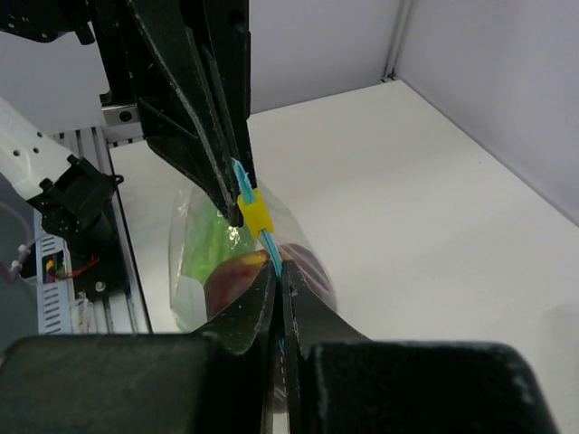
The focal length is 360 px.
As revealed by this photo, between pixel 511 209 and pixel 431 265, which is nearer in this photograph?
pixel 431 265

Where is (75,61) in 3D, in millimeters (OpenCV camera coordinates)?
(-383, -284, 628)

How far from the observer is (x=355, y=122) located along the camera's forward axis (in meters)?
0.78

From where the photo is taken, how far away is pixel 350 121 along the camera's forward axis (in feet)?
2.55

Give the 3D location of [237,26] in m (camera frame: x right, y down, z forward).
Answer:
(-0.021, -0.080, 0.145)

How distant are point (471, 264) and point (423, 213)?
114 mm

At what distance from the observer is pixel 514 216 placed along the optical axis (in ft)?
2.04

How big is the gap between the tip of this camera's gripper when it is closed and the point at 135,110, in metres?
0.11

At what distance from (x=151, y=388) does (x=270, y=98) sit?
0.89 metres

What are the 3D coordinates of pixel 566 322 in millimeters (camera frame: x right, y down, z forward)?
(393, 145, 496)

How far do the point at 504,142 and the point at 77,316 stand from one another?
80.8cm

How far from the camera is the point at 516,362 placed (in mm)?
34

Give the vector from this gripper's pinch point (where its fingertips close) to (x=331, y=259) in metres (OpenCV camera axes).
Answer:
(0.069, 0.041, 0.398)

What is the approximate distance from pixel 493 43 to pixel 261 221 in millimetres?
746

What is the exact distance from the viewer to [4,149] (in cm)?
37.8

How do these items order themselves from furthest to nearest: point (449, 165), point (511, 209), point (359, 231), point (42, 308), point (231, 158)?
point (449, 165) → point (511, 209) → point (359, 231) → point (42, 308) → point (231, 158)

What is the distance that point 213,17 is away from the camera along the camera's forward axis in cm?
13.9

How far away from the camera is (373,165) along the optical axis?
2.258ft

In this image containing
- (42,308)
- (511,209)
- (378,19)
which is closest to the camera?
(42,308)

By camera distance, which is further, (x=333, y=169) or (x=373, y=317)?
(x=333, y=169)

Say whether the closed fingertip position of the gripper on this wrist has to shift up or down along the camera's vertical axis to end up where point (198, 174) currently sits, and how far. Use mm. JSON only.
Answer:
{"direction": "up", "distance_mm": 42}

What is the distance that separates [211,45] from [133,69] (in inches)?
1.63

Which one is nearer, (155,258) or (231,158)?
(231,158)

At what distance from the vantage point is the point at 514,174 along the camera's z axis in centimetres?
69.1

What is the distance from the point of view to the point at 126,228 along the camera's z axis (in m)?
0.58

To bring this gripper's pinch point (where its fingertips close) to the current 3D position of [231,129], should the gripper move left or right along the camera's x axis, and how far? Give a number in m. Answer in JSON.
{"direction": "left", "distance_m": 0.020}
